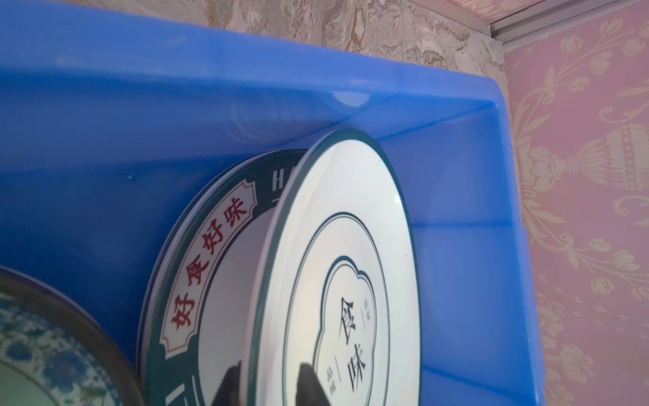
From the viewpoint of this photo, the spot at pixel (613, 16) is 486 mm away.
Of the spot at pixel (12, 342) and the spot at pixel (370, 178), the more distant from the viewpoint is the spot at pixel (370, 178).
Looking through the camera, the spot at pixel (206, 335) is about 138 mm away.
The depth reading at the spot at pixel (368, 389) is 171 mm.
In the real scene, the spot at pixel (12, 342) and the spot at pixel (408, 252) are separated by 189 mm, point to point.
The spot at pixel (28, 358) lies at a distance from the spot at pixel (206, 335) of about 66 mm.
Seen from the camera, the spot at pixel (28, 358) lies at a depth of 83 mm.
